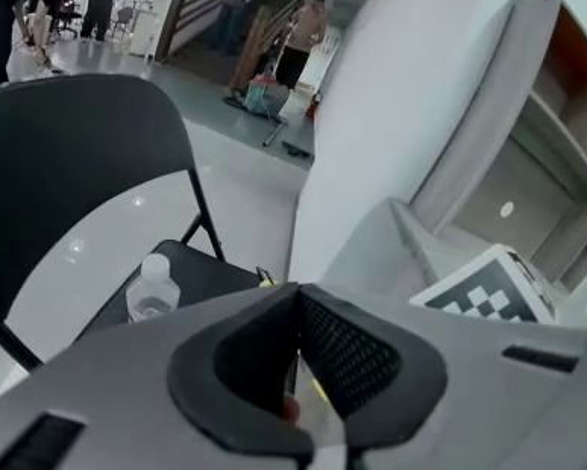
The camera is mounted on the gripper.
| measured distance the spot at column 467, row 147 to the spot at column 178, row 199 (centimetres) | 139 |
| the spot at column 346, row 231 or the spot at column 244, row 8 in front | spot at column 346, row 231 |
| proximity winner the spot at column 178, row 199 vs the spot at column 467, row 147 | spot at column 467, row 147 |
